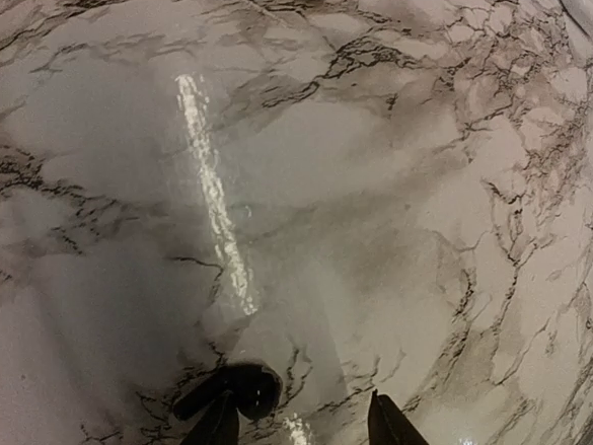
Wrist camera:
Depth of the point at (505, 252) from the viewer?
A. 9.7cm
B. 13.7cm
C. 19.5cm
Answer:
B. 13.7cm
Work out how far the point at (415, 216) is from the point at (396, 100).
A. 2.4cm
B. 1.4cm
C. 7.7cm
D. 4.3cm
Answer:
D. 4.3cm
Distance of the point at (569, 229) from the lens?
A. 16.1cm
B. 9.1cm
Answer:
A. 16.1cm
